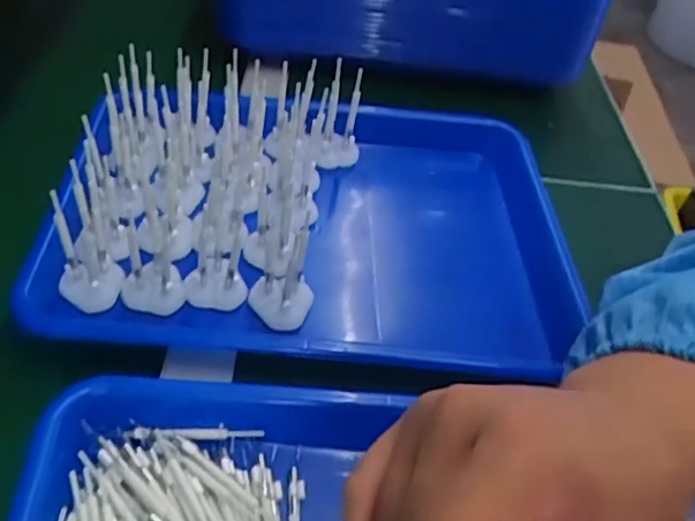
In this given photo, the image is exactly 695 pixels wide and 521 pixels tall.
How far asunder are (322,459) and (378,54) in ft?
1.216

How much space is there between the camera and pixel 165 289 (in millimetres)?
396

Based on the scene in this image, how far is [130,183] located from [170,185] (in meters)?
0.026

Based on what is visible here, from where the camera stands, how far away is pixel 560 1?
0.597 meters

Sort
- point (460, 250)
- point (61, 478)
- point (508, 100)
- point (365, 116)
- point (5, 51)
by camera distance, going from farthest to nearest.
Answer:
point (5, 51) > point (508, 100) > point (365, 116) > point (460, 250) > point (61, 478)

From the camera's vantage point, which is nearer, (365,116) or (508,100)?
(365,116)

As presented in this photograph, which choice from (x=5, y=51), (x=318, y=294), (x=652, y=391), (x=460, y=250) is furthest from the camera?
(x=5, y=51)

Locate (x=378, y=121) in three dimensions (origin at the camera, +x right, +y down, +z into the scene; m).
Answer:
(0.024, -0.110, 0.549)

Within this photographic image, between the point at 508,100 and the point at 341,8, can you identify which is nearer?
the point at 341,8

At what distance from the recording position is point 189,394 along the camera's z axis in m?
0.342

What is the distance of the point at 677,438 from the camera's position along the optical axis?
0.830ft

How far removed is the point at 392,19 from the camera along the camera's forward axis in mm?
567

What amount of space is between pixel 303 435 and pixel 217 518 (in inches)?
2.51

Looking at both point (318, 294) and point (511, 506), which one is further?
point (318, 294)

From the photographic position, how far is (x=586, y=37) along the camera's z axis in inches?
24.55

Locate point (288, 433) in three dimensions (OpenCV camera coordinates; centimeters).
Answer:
(-3.0, 8.8, 35.2)

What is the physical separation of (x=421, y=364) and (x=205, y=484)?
13.2 centimetres

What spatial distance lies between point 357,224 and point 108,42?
67.5 cm

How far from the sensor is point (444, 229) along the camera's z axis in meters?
0.509

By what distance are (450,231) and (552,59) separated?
0.760 feet

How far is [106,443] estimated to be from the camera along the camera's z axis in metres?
0.324

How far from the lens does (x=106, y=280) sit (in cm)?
39.9

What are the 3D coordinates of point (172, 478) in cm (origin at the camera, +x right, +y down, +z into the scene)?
(-8.2, 10.2, 31.7)
